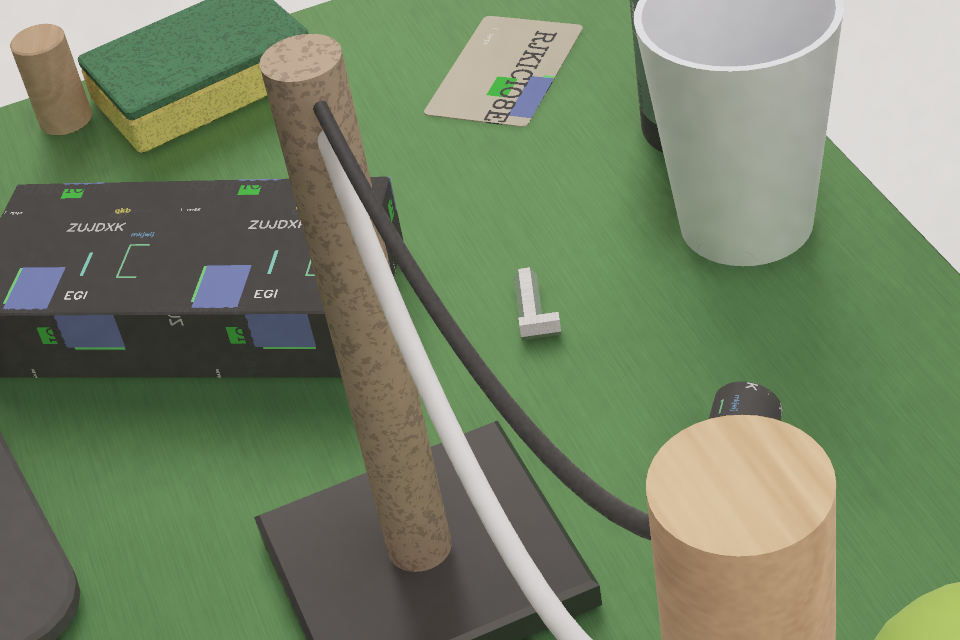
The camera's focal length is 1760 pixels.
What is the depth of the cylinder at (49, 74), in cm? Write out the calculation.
Real size ≈ 5.5 cm
Opposite edges: (32, 26), (70, 133)
Apparent size = sqrt((70 - 32)^2 + (133 - 26)^2) = 114 px
Distance from the camera = focal length * real size / apparent size = 1760 * 5.5 / 114 = 84.9 cm
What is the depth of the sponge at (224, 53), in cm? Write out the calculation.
Real size ≈ 10.7 cm
Opposite edges: (101, 108), (297, 21)
Apparent size = sqrt((297 - 101)^2 + (108 - 21)^2) = 214 px
Distance from the camera = focal length * real size / apparent size = 1760 * 10.7 / 214 = 88.0 cm
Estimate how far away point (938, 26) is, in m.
1.928
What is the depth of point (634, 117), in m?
0.826
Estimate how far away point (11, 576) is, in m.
0.653
